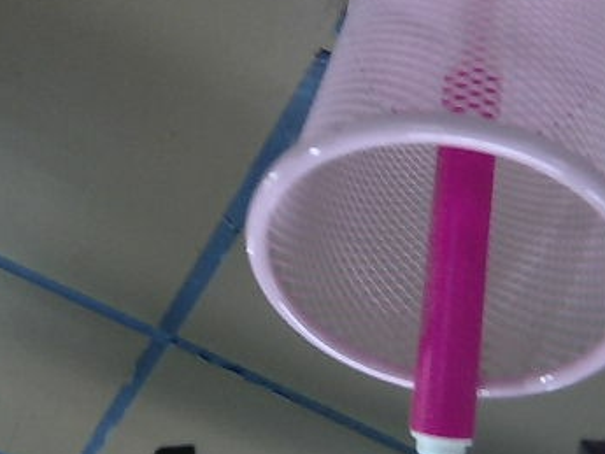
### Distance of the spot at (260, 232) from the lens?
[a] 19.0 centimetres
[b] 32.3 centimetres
[a] 19.0 centimetres

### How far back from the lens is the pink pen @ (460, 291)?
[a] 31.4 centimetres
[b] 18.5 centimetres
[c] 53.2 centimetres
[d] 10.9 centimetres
[b] 18.5 centimetres

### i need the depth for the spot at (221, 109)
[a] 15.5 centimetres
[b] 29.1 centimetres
[b] 29.1 centimetres

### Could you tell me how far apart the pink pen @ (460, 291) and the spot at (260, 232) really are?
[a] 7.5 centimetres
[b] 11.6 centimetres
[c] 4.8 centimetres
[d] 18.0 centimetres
[c] 4.8 centimetres

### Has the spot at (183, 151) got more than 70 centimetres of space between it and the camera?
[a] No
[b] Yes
[a] No

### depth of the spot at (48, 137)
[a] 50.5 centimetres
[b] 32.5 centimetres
[b] 32.5 centimetres

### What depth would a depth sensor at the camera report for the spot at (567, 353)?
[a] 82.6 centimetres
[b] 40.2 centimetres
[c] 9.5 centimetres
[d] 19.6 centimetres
[d] 19.6 centimetres

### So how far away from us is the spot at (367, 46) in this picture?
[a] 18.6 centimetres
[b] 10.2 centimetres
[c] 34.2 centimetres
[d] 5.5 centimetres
[a] 18.6 centimetres

